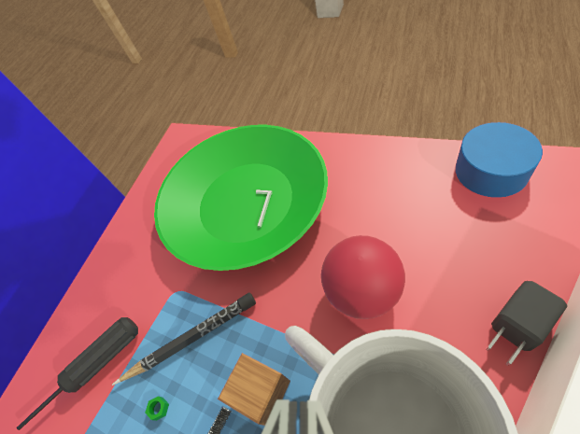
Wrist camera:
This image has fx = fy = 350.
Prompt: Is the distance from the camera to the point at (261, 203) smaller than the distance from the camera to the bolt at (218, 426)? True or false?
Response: False

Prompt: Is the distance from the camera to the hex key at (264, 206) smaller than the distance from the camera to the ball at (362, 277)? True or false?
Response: False

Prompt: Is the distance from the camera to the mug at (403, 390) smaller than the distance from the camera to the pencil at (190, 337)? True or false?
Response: True

